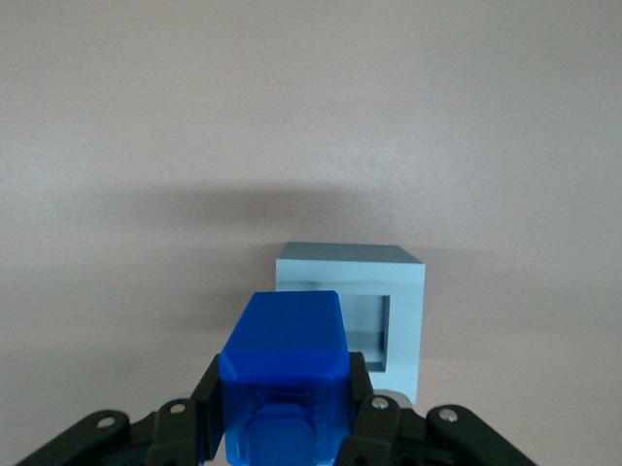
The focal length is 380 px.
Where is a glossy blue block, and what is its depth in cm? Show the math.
Location: (284, 361)
Edges: (222, 381), (349, 377)
Size in pixels = sqrt((349 - 222)**2 + (381 - 377)**2) = 127 px
Physical size ~ 4.2 cm
Distance from the camera = focal length * physical size / size in pixels = 380 * 4.2 / 127 = 12.6 cm
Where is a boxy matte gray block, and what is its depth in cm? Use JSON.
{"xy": [379, 281], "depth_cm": 22.7}
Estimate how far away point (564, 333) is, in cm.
30.7
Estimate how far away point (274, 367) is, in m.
0.124
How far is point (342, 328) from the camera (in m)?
0.148
